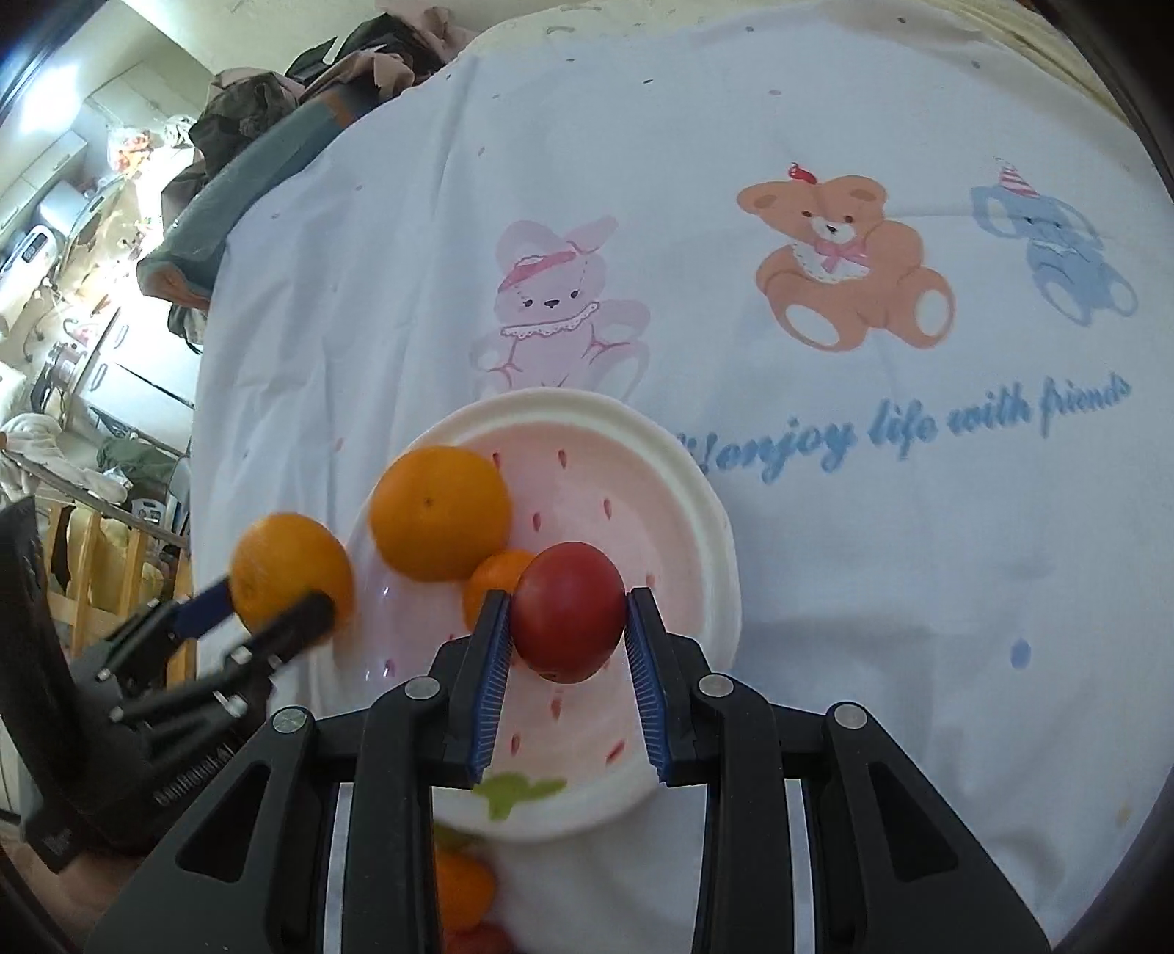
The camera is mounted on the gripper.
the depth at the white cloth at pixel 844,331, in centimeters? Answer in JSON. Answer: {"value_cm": 16.6}
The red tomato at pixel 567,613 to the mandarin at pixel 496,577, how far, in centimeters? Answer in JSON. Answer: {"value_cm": 7.8}
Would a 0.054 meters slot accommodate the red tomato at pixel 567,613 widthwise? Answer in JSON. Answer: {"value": true}
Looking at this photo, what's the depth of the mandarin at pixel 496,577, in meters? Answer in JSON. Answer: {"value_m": 0.176}
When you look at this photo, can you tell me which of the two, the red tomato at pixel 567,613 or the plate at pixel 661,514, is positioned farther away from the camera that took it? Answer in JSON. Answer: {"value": "plate"}
